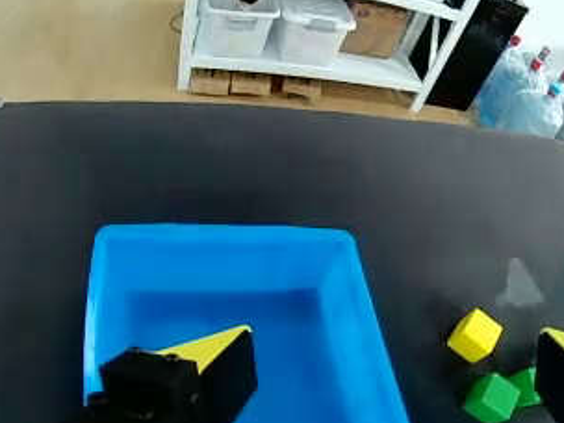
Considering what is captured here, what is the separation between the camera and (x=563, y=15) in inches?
70.83

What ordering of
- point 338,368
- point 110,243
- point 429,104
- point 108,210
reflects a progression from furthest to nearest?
1. point 429,104
2. point 108,210
3. point 338,368
4. point 110,243

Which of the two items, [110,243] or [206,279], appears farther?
[206,279]

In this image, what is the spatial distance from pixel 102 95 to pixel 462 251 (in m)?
1.505

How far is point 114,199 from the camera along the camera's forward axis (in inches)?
12.83

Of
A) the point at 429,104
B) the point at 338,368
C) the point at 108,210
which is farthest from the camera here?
the point at 429,104

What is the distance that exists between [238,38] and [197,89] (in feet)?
0.908

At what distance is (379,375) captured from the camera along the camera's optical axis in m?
0.206

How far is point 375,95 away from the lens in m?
1.764

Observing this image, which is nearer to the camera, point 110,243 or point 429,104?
point 110,243

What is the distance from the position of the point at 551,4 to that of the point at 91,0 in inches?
110.78

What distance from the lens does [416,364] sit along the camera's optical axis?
28.0 cm

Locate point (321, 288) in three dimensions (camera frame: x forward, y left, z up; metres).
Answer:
(0.293, -0.029, -0.058)

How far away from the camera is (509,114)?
1569 mm

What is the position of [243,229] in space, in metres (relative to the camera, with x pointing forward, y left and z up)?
(0.252, 0.025, -0.011)

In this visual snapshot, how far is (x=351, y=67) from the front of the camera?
161.2 centimetres

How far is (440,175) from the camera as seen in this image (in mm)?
425

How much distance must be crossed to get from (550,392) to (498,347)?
258 mm

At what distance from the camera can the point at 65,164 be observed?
1.104 feet

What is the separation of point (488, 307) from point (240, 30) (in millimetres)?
1377

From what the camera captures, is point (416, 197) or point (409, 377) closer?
point (409, 377)

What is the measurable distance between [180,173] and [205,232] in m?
0.130

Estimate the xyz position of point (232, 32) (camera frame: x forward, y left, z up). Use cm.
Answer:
(139.7, 22.3, 67.5)
